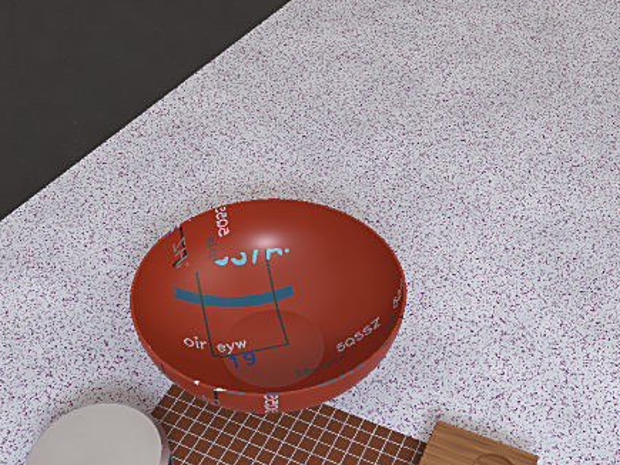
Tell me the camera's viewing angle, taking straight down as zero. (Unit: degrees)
49 degrees
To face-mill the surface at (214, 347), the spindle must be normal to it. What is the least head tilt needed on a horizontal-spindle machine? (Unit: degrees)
62 degrees
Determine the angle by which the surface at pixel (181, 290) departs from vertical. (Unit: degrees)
44 degrees
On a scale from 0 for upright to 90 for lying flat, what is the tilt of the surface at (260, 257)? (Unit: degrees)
47 degrees
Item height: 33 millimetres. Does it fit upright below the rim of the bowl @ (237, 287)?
yes
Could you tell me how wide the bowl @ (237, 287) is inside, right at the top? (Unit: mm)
178 millimetres
